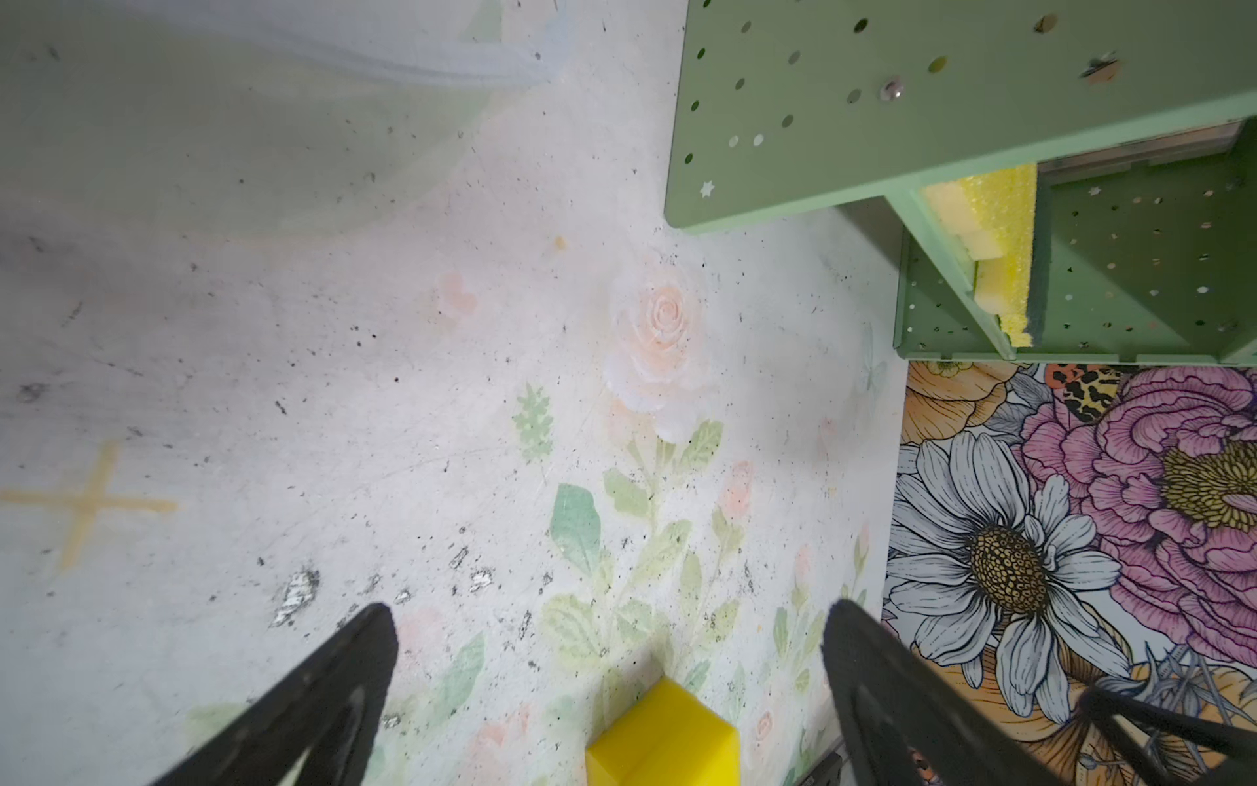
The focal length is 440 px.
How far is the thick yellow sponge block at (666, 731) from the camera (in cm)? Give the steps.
True size ≈ 7.8 cm
Endpoints: (603, 731), (738, 731)
Size in the image = 738 - 603 = 135 px
Distance = focal length · true size / size in the image = 440 · 7.8 / 135 = 25.4 cm
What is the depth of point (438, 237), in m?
0.178
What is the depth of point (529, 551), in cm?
21.5
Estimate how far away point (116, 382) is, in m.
0.120
